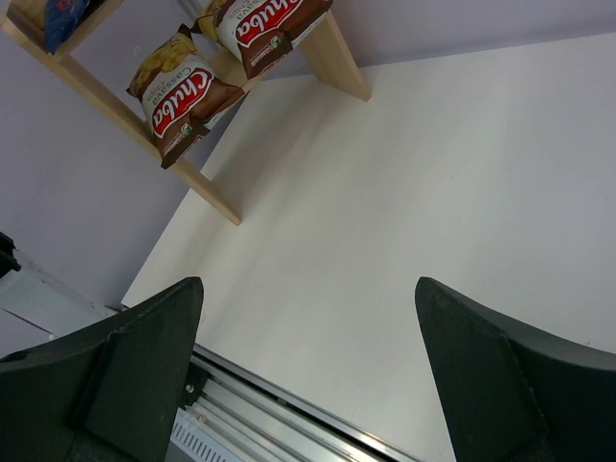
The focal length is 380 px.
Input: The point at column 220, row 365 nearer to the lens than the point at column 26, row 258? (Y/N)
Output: N.
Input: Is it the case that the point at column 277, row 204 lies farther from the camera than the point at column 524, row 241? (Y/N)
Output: Y.
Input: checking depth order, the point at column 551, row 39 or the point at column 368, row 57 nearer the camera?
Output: The point at column 551, row 39.
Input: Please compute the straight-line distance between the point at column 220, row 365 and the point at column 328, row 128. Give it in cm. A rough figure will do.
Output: 53 cm.
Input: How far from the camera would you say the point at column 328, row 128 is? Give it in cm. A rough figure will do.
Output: 82 cm.
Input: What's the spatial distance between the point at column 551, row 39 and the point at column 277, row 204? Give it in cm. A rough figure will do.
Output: 58 cm.
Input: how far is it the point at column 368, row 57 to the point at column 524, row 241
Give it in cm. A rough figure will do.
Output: 58 cm.
